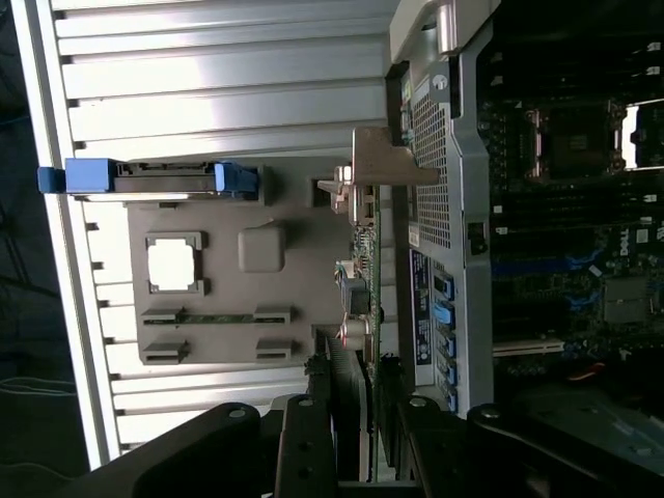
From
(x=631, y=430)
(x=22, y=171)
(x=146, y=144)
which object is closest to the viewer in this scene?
(x=631, y=430)

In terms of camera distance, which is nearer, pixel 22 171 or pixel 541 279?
pixel 541 279

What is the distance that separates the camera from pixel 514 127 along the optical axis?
38.2cm

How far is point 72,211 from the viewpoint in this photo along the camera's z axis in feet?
1.327

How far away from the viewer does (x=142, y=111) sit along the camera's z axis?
0.395 metres

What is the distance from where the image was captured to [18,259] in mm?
1241

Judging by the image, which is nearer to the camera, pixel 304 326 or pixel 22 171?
pixel 304 326

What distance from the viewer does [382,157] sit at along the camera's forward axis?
12.1 centimetres

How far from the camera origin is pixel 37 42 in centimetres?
38.4

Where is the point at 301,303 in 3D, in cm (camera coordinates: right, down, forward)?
(-3.0, 5.0, 41.7)

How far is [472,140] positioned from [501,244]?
0.589ft

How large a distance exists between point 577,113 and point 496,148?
3.27 inches

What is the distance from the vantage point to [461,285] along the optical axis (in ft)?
0.844

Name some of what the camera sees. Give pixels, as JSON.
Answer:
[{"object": "gpu", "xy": [363, 269]}]

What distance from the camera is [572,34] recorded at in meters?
0.365

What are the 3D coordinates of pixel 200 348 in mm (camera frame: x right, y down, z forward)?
(-134, 97, 419)

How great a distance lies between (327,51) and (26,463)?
165.4 centimetres

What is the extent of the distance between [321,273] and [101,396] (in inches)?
10.71
